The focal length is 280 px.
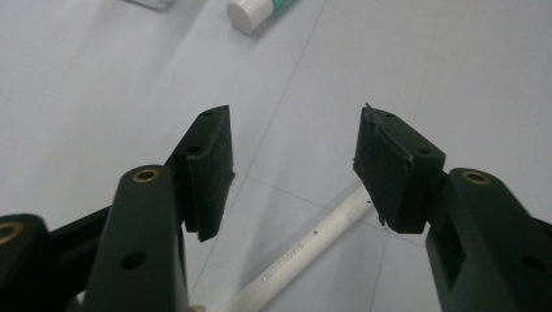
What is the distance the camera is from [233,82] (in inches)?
8.00

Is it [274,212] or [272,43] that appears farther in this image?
[272,43]

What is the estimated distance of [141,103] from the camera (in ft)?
0.638

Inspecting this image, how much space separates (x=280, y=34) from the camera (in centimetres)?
22.0

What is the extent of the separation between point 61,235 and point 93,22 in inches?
8.44

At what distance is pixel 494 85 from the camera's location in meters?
0.212

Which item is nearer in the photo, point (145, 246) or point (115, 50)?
point (145, 246)

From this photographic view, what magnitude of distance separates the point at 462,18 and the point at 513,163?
5.03 inches

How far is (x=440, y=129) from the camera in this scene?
196mm

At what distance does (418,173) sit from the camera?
0.265 ft

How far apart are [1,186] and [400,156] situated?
22.2 centimetres

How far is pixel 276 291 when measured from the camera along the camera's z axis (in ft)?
0.509

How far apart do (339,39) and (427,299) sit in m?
0.186

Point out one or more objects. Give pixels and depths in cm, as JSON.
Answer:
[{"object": "pen", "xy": [306, 250], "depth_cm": 16.3}]

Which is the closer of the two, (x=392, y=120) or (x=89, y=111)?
(x=392, y=120)

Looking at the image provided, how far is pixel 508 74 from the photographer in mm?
216

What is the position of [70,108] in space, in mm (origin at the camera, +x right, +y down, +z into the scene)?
(-140, -33, 191)

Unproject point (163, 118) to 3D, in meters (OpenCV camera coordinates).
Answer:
(-0.076, -0.025, 0.191)
